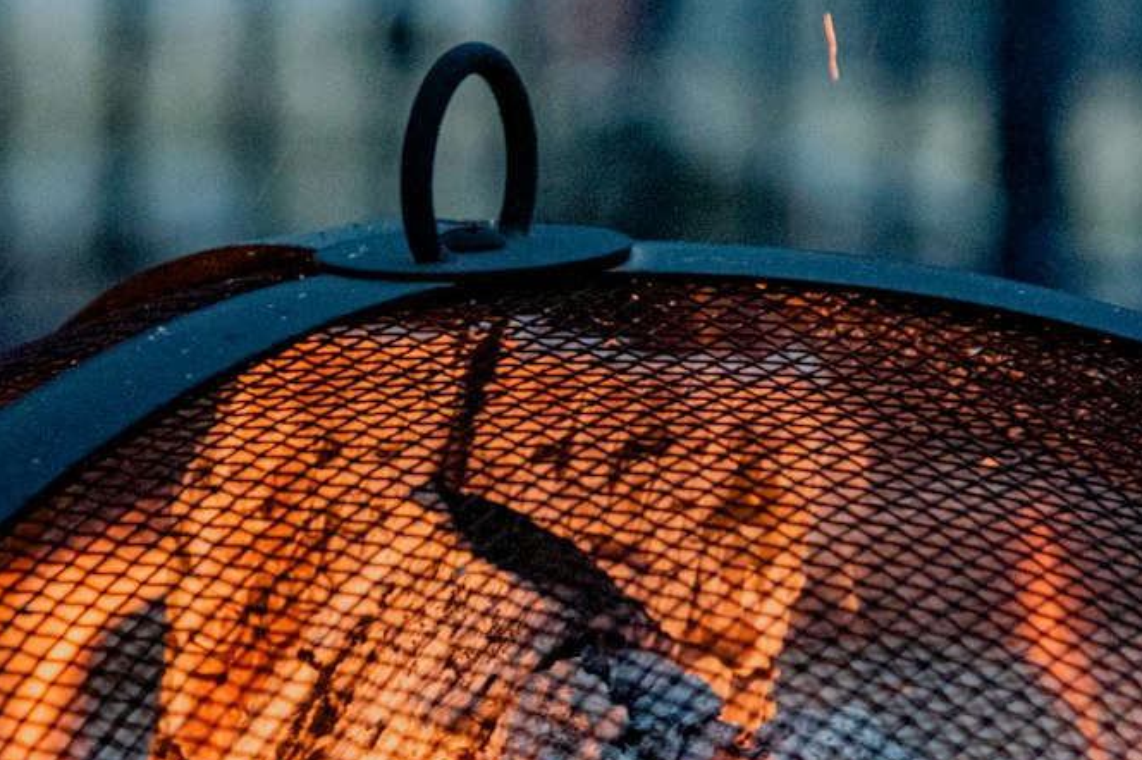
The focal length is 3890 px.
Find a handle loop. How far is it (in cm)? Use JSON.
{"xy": [429, 152], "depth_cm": 97.3}
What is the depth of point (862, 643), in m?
0.900
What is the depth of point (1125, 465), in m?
0.964
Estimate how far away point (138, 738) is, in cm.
89.9
